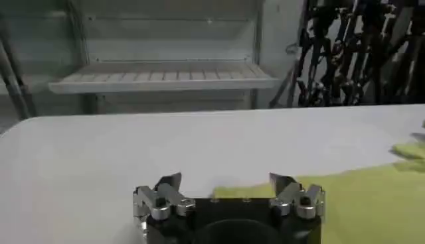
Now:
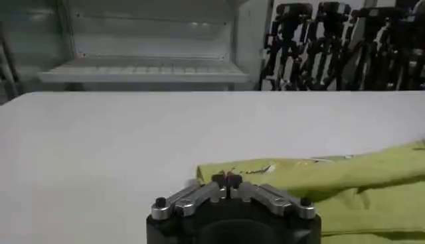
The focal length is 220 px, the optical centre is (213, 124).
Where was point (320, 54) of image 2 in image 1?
[357, 52]
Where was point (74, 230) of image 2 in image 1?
out of view
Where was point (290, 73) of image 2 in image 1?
[323, 76]
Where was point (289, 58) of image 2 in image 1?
[322, 58]
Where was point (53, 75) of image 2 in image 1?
[64, 86]
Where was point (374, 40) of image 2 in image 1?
[423, 34]
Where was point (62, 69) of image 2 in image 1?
[73, 78]
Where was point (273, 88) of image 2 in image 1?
[302, 93]
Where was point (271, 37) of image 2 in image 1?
[300, 35]
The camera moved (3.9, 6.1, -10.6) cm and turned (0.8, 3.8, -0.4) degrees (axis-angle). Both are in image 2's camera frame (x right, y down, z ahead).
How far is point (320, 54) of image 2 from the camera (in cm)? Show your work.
Match in image 1: (357, 52)
Lens distortion: small
Without the rotation = (357, 52) rotated by (-0.8, -3.8, 0.4) degrees = (337, 59)
Disparity in x = 337 - 320 = 17 px
Pixels from centre = 337 - 213 = 124 px
Depth = (focal length * move right - pixels from centre * move ahead) / disparity = (220 * 3.9 - 124 * (-10.6)) / 17 = (858 - (-1314.4)) / 17 = 2172.4 / 17 = 127.8 cm
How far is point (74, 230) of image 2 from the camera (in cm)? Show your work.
Match in image 1: out of view, so can't triangulate
Estimated depth: about 19.1 cm
